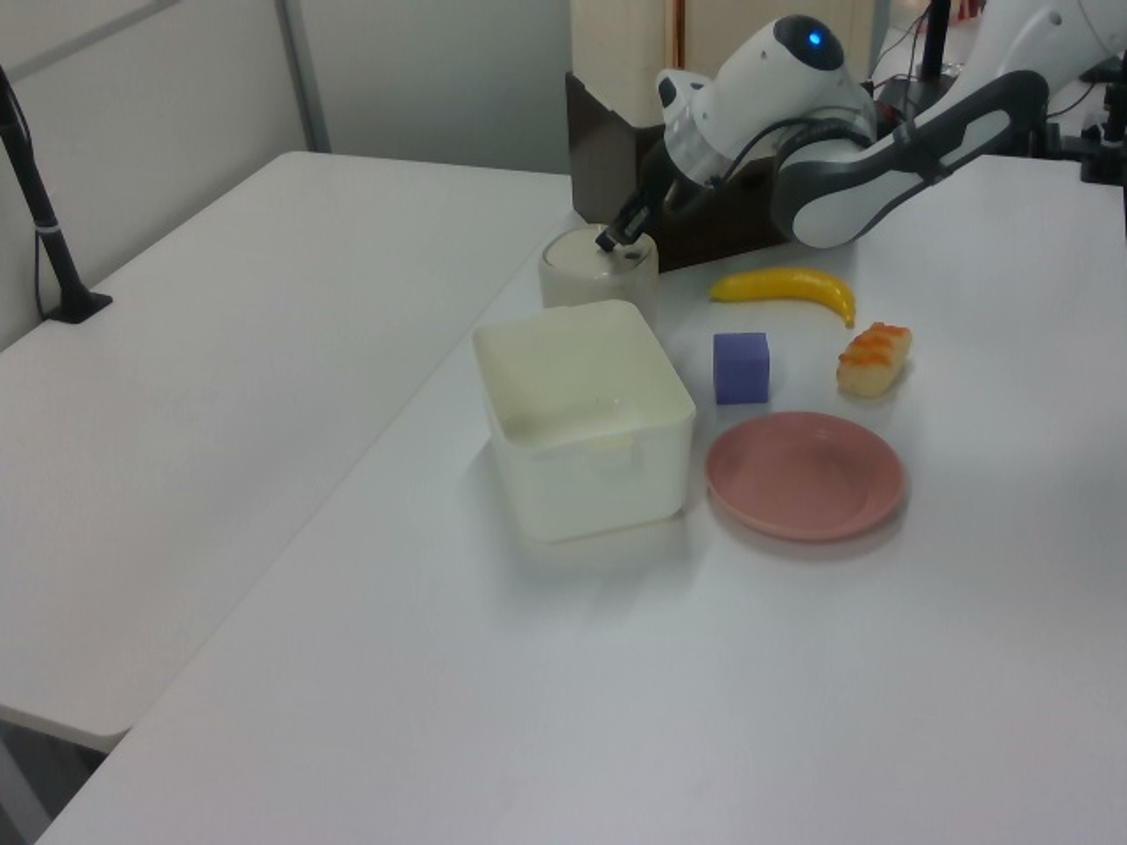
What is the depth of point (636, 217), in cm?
116.4
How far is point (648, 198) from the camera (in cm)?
114.9
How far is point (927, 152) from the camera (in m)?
0.952
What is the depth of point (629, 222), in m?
1.167
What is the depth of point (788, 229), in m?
1.040
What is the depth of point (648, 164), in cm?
113.8
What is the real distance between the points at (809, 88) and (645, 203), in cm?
22.6
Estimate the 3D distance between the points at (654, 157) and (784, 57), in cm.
19.3
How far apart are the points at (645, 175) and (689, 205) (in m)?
0.058
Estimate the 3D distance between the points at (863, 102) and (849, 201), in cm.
12.5
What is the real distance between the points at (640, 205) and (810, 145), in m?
0.208
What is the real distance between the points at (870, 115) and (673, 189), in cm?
20.8
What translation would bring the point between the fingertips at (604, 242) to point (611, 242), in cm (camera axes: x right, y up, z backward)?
0.7, -0.4, 2.4
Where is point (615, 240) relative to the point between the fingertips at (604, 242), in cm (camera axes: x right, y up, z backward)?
1.1, -0.3, 2.8
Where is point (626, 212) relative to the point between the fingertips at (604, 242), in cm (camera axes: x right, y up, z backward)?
2.1, 2.3, 6.4
